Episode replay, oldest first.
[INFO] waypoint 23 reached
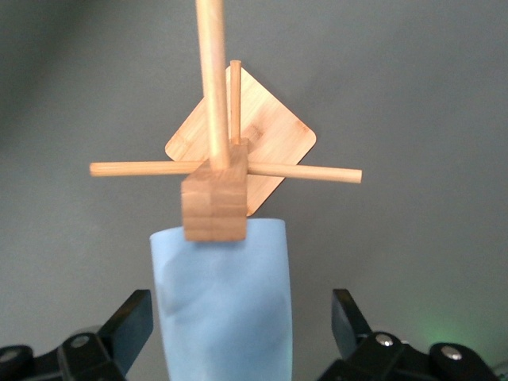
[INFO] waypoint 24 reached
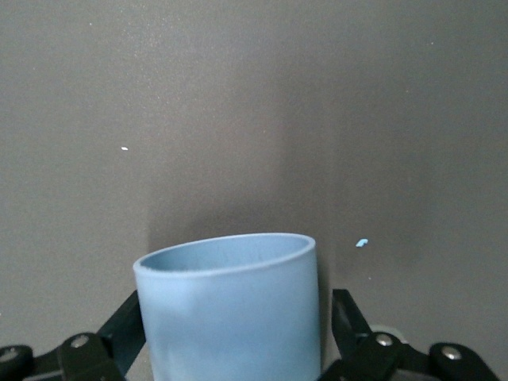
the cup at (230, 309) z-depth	4 inches.
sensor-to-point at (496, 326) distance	7 inches.
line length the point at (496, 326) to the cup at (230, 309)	6 inches.
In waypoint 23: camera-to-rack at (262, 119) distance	17 inches.
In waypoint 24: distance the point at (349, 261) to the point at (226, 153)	4 inches.
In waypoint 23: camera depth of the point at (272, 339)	6 inches.
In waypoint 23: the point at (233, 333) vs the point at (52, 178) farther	The point at (52, 178).
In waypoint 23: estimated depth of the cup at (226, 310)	6 inches.
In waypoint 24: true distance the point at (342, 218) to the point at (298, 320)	3 inches.
